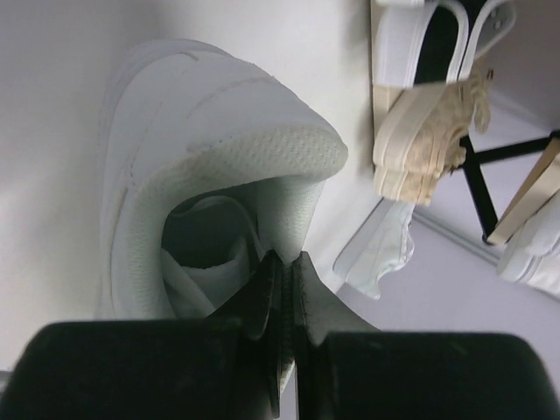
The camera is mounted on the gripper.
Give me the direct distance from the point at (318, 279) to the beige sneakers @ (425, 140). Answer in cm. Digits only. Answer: 37.2
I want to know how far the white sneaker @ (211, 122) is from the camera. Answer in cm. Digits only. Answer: 9.1
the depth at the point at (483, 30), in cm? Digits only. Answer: 32.3
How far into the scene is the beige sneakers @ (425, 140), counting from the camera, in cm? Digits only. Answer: 42.0
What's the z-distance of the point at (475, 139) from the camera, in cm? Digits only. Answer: 70.3
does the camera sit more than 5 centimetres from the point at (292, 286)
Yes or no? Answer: yes
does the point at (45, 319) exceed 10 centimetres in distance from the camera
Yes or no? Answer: yes
